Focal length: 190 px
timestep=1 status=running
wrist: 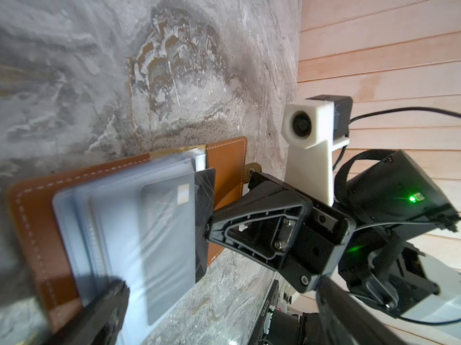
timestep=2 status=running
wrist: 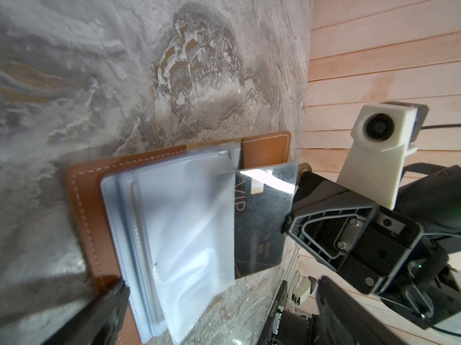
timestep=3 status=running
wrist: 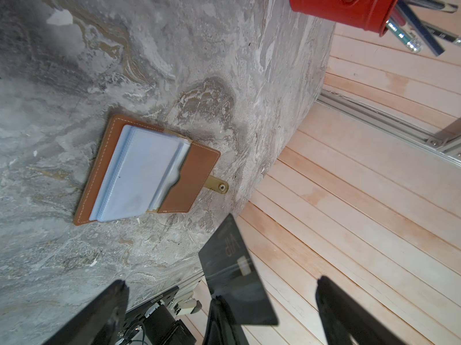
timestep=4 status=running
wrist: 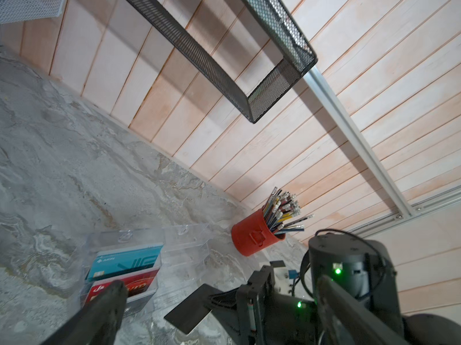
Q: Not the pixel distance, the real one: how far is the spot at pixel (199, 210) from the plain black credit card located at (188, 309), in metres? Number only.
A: 0.254
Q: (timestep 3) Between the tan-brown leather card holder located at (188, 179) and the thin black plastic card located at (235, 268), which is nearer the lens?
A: thin black plastic card
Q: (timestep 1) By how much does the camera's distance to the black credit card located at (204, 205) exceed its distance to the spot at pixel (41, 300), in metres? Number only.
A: 0.065
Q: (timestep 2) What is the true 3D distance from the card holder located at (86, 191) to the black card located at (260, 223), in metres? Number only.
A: 0.104
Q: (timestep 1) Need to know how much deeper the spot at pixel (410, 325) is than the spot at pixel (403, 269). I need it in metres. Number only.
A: 0.332
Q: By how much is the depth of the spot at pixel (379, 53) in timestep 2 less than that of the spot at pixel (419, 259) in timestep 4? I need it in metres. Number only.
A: 0.159
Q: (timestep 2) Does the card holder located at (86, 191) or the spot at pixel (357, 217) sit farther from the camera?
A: spot at pixel (357, 217)
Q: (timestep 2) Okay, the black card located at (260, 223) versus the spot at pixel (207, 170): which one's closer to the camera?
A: spot at pixel (207, 170)
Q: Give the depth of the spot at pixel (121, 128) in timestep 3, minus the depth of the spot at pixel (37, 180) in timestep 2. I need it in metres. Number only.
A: 0.091
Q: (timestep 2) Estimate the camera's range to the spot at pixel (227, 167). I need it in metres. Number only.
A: 0.129
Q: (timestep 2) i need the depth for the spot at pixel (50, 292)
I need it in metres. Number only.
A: 0.070
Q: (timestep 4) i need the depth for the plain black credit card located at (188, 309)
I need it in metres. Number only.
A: 0.270
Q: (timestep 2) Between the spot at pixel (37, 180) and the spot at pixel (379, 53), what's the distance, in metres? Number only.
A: 0.701
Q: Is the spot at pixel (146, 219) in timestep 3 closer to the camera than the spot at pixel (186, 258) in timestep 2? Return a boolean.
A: false
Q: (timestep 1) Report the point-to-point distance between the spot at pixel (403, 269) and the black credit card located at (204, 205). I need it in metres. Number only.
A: 0.244
